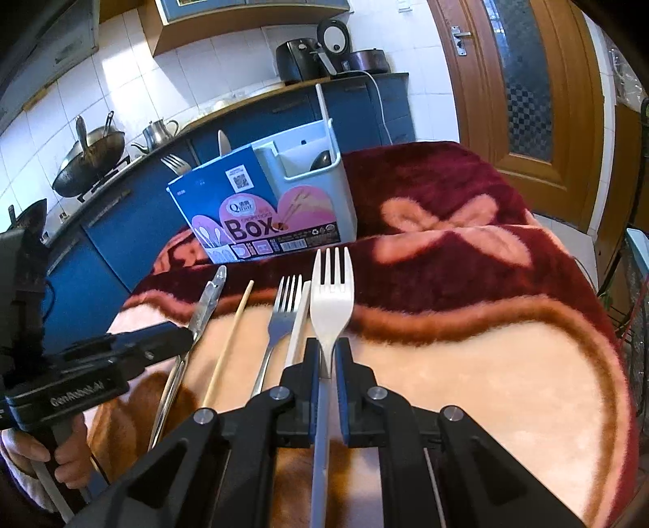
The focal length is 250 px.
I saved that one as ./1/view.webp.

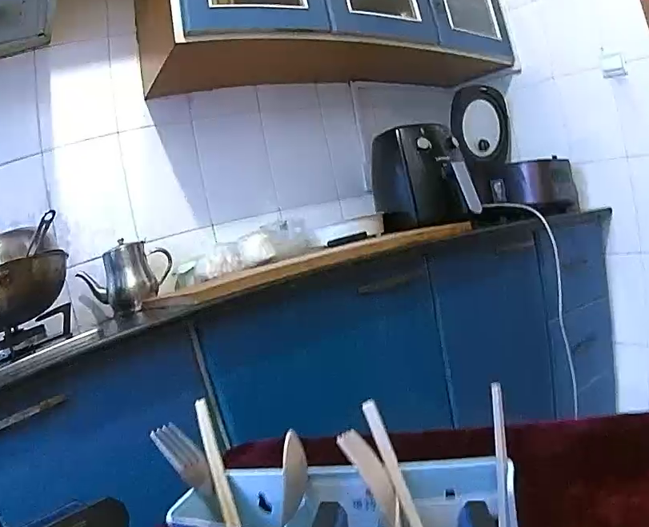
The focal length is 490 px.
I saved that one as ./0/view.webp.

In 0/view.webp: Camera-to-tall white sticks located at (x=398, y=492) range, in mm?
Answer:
232 millimeters.
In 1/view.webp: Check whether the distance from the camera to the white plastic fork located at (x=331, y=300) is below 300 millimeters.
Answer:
Yes.
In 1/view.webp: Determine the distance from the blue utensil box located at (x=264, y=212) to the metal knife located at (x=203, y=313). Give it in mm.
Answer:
112 millimeters.
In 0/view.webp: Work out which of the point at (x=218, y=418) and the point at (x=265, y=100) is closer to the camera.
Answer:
The point at (x=218, y=418).
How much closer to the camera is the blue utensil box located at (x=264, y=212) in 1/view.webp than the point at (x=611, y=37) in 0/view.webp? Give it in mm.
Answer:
970 millimeters.
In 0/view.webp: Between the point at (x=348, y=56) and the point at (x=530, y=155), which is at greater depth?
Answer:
The point at (x=530, y=155).
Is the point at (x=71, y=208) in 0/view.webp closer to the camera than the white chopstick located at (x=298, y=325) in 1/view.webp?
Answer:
No.
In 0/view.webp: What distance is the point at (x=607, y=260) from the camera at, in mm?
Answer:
1353 millimeters.
